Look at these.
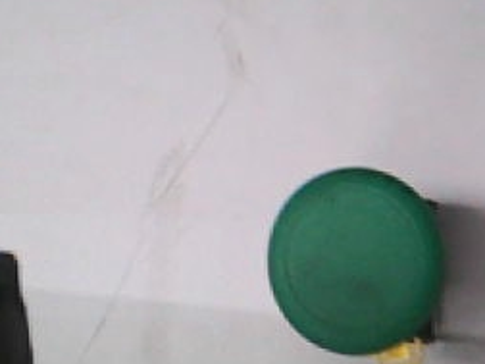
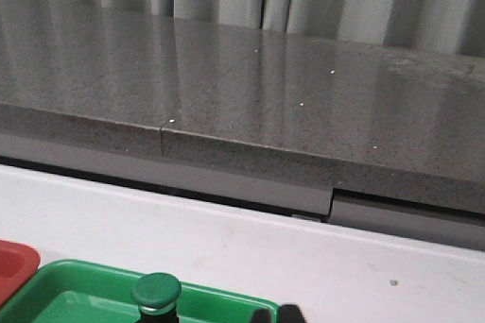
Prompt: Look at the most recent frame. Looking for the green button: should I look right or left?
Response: left

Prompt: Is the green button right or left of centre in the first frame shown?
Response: right

